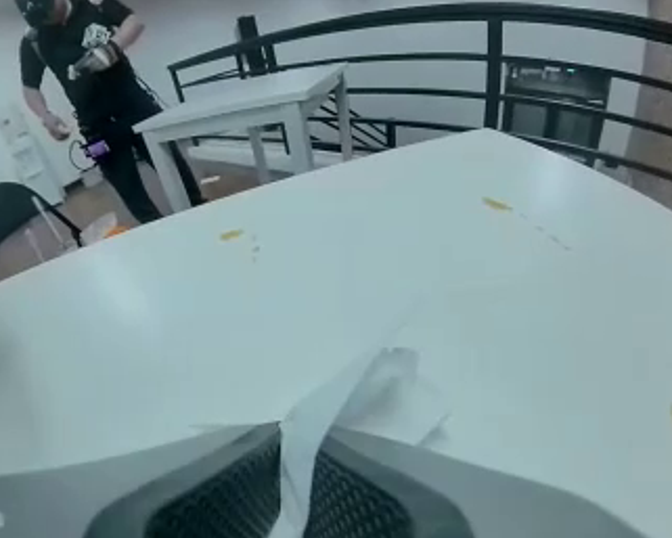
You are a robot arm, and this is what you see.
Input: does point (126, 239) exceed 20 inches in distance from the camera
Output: no
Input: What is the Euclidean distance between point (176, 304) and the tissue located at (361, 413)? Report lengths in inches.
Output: 4.8
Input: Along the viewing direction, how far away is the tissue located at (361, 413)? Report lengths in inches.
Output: 4.6
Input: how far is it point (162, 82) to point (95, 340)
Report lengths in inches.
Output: 181.1
